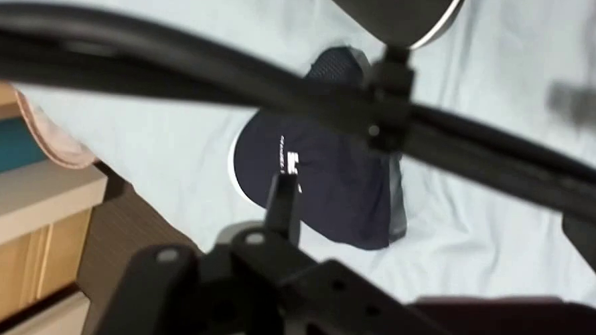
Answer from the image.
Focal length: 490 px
Camera-wise, the point at column 19, row 156 or the point at column 400, row 33, which is closer? -> the point at column 400, row 33
When you look at this picture and think about how far things are from the camera, which would you say is nearer, the point at column 593, row 208 or the navy cap at pixel column 326, row 183? -> the point at column 593, row 208
What's the range from the camera to the point at column 114, row 163? Answer in centimeters. -> approximately 75.3 cm
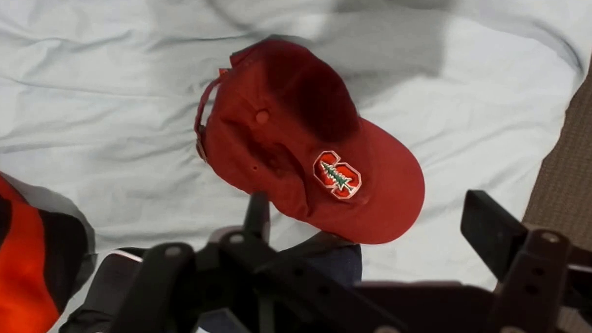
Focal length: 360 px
Camera-wise, the point at column 279, row 119 or the point at column 443, row 192, which is closer? -> the point at column 279, row 119
When you look at this picture and think about how far things are from the camera, which would you say is nearer, the point at column 511, row 68 or the point at column 200, row 255? -> the point at column 200, row 255
What's the range from the camera to the maroon cap at pixel column 289, row 140? Answer in centimeters. -> approximately 38.3 cm
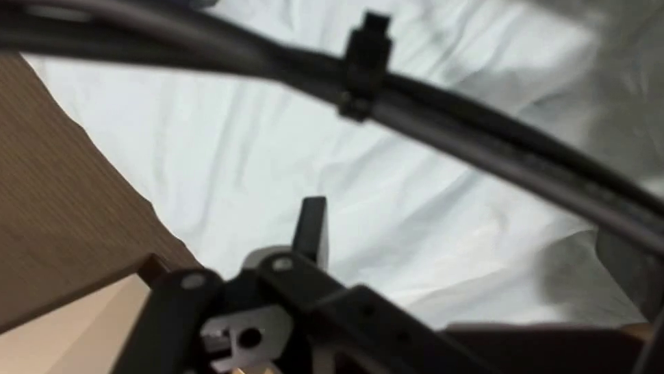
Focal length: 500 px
Camera-wise, the point at column 657, row 312 or the point at column 333, row 371, which is closer? -> the point at column 333, row 371
When you look at this picture and think about how far things are from the camera, which would you say is nearer, the point at column 343, row 124 or the point at column 129, row 230? -> the point at column 343, row 124
What's the range from the camera to the point at column 5, row 147? Answer in centimeters. -> approximately 171.0 cm
